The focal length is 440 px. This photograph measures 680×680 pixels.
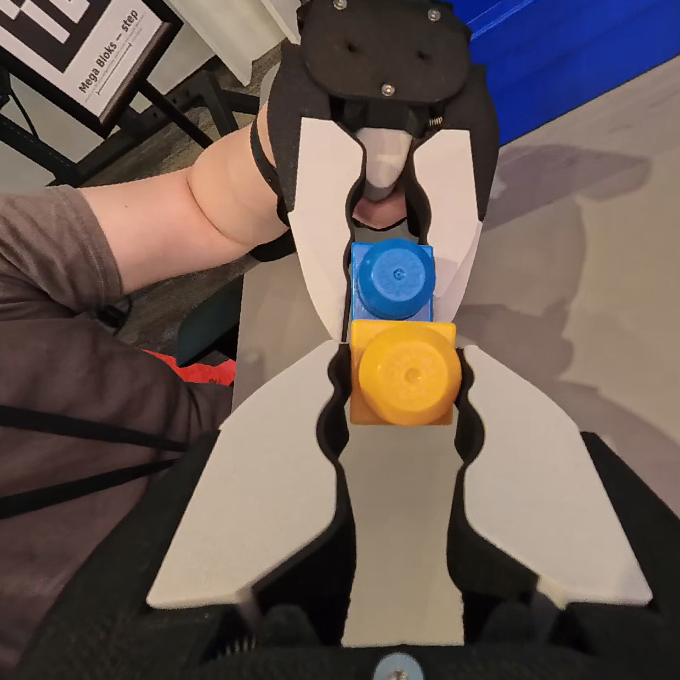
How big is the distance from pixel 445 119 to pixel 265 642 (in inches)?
7.97

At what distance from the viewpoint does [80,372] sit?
17.24 inches

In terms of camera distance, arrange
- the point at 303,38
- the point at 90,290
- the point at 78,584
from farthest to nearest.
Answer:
the point at 90,290 → the point at 303,38 → the point at 78,584

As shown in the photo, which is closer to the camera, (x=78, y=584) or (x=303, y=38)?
(x=78, y=584)

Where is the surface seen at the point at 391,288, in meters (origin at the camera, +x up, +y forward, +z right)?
(0.017, 0.150, 0.019)

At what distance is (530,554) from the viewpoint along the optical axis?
0.205ft

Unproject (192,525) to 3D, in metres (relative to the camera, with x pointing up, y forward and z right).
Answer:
(-0.031, 0.075, -0.024)

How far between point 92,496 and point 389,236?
13.54 inches

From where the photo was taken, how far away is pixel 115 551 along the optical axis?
0.073 metres

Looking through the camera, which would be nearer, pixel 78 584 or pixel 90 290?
pixel 78 584

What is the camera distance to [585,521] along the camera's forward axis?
6.6 centimetres

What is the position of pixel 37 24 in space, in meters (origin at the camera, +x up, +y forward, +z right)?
(0.474, 0.793, -0.447)

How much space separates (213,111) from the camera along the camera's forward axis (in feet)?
5.224

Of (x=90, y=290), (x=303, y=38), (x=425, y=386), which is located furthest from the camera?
(x=90, y=290)

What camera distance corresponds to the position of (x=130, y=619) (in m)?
0.062

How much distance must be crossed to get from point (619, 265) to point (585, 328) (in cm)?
4.9

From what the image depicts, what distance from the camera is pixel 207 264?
1.678ft

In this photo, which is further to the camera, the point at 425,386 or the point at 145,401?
the point at 145,401

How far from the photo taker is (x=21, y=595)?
0.336 metres

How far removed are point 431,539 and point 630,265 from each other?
0.225m

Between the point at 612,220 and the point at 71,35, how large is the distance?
89.2 centimetres

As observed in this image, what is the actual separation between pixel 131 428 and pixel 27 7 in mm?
713

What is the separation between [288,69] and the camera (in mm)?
198
